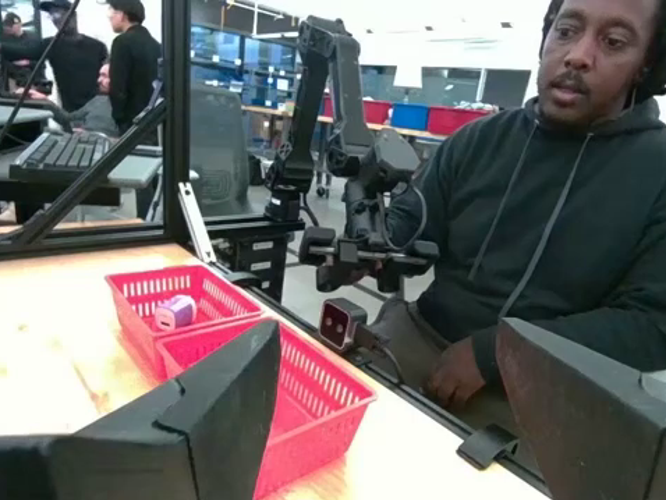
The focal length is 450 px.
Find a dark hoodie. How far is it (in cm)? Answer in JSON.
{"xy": [569, 211], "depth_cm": 56.3}
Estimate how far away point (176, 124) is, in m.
0.722
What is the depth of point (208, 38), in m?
3.960
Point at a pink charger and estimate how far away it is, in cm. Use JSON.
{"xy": [176, 314], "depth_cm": 47.4}
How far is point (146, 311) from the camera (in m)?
0.516
